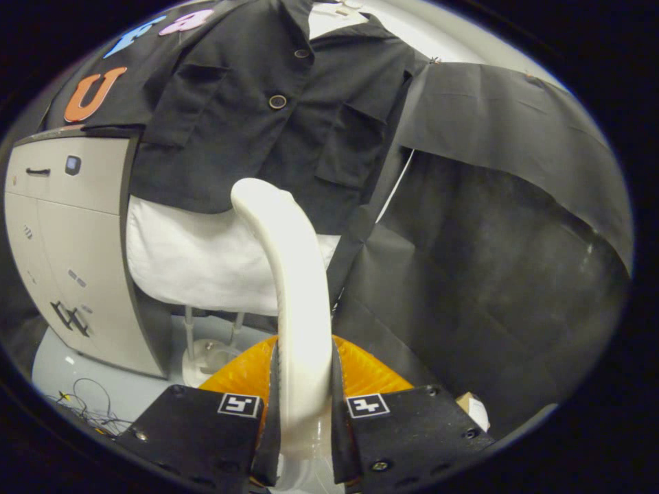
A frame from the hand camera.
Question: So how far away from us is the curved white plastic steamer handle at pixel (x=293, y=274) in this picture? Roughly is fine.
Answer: 5 in.

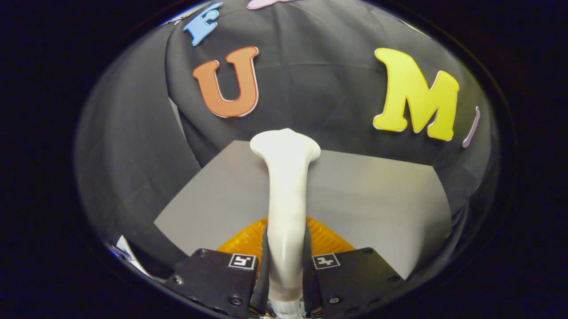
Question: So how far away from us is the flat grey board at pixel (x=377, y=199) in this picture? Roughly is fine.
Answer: 6 in.

